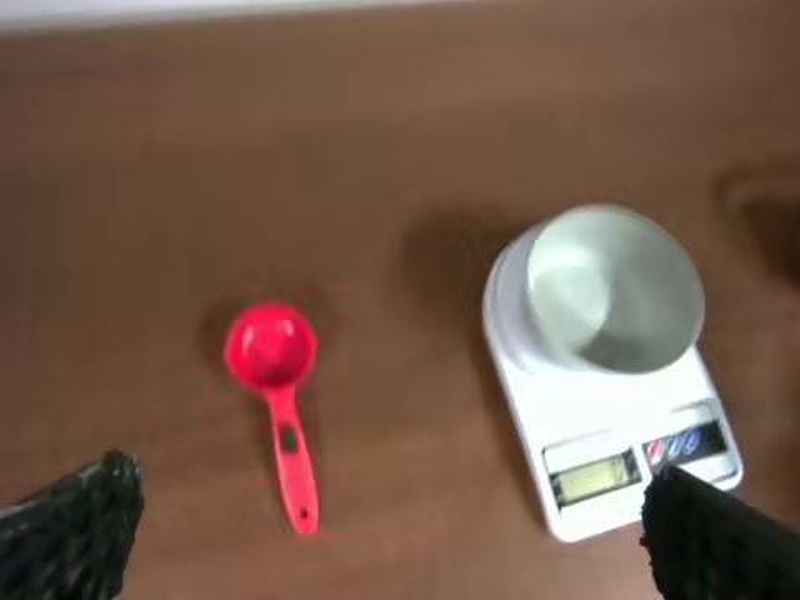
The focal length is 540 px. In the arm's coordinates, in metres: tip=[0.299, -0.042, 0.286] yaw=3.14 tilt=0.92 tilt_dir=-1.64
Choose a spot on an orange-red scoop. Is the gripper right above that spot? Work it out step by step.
Orange-red scoop: pixel (274, 360)
Spot straight below the gripper: (359, 547)
Gap right in the image ≈ -0.065 m
Gap up in the image ≈ 0.120 m
Image right, in the arm's axes = (cos(yaw), sin(yaw)) = (cos(3.14), sin(3.14)) = (-1.000, 0.002)
Image up, in the arm's axes = (-sin(yaw), cos(yaw)) = (-0.002, -1.000)
Move = gap right × image right + gap up × image up = -0.065 × (-1.000, 0.002) + 0.120 × (-0.002, -1.000) = (0.065, -0.120) m
New position = tip + move = (0.299, -0.042) + (0.065, -0.120) = (0.364, -0.162) m
Length of the move = √(0.065² + (-0.120)²) = 0.136 m
Lined up (within 0.02 m)? 0.136 ≥ 0.02, so no
